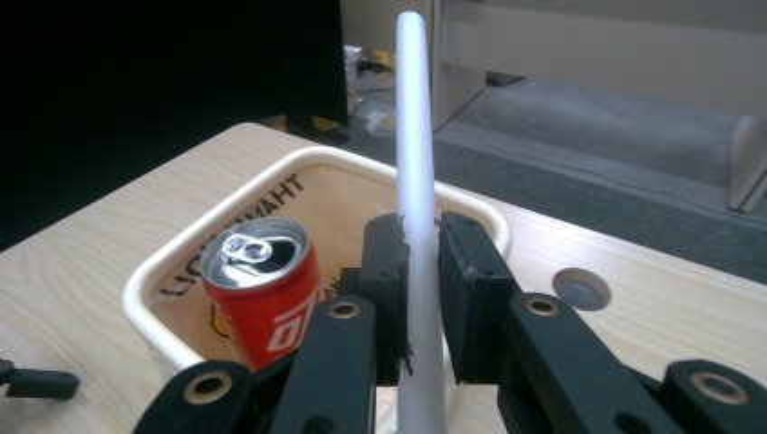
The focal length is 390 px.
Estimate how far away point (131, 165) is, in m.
1.11
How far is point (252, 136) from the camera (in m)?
0.61
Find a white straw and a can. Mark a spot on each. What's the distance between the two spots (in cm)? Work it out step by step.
White straw: pixel (411, 185), depth ≈ 11.4 cm
Can: pixel (259, 266), depth ≈ 18.9 cm
Offset in the image plane ≈ 7.5 cm
Depth offset = 18.9 − 11.4 = 7.5 cm
Distance = √(offset in the image plane² + depth offset²) = √(7.5² + 7.5²) = 10.6 cm
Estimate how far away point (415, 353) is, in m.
0.09
